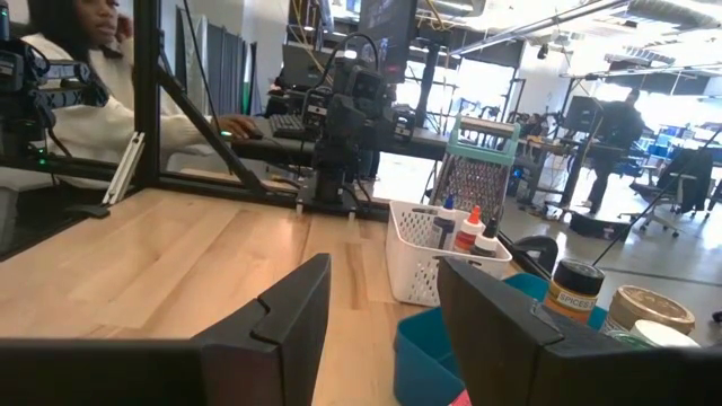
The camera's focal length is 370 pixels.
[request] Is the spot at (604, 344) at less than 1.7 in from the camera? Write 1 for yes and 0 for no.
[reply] 0
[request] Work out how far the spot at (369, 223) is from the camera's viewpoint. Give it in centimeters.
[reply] 73.8 cm
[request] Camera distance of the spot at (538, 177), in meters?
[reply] 4.393 m
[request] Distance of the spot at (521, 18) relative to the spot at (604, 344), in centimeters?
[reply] 533.3 cm
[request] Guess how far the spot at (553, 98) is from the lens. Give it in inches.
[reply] 183.0 in
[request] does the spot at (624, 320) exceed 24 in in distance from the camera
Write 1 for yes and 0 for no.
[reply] 0
